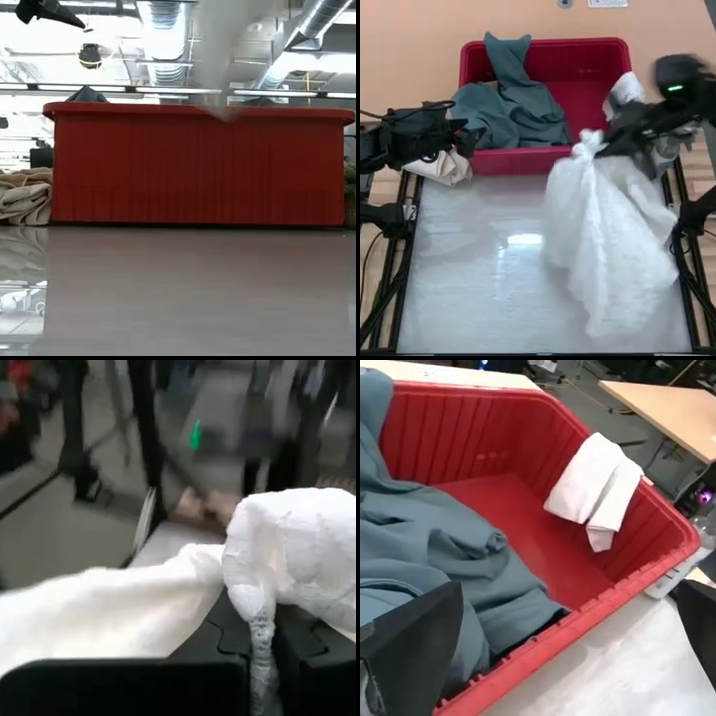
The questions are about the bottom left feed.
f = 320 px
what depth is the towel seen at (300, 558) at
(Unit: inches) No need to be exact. 3in
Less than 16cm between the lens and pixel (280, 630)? Yes
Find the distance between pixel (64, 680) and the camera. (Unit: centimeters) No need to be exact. 4cm
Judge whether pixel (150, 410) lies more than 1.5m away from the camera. No
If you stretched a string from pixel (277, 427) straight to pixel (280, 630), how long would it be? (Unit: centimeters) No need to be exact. 122cm
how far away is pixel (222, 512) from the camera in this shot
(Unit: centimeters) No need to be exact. 84cm
